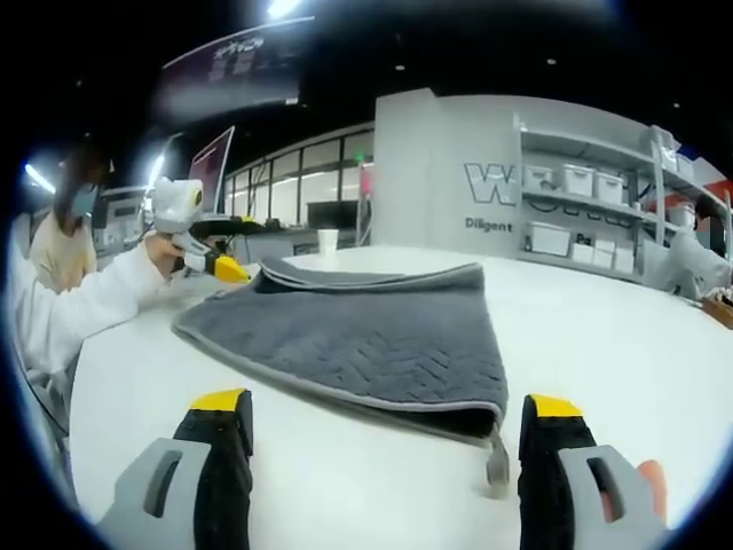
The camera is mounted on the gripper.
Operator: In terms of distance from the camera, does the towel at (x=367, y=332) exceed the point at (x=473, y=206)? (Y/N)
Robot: N
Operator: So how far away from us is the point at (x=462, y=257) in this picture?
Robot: I'd estimate 89.2 cm.
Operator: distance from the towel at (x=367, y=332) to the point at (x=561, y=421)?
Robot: Around 18.0 cm, point to point.
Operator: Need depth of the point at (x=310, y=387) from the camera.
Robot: The depth is 14.7 cm.
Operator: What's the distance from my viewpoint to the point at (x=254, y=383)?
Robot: Somewhere near 15.8 cm.
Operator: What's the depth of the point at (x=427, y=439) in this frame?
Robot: 11.9 cm, roughly.
